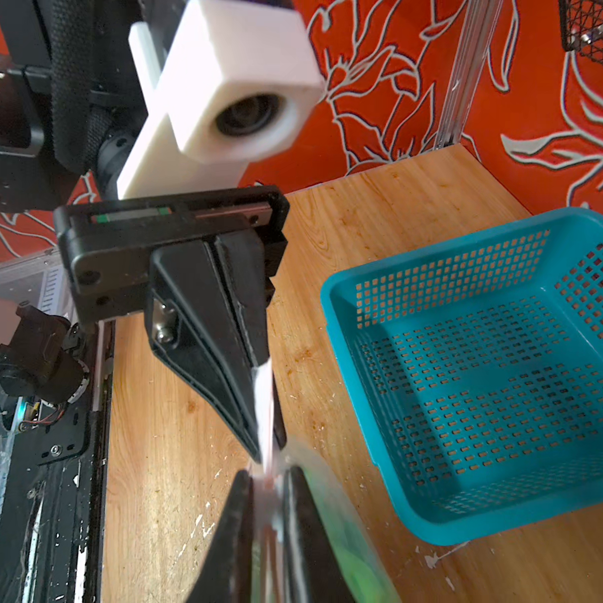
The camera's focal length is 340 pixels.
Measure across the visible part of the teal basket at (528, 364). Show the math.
True span ~ 28.1 cm
Opposite edges: (512, 223), (592, 504)
Span in pixels = sqrt((592 - 512)**2 + (504 - 223)**2) = 292 px
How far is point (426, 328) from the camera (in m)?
0.474
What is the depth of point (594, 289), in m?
0.412
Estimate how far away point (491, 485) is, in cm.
35.3
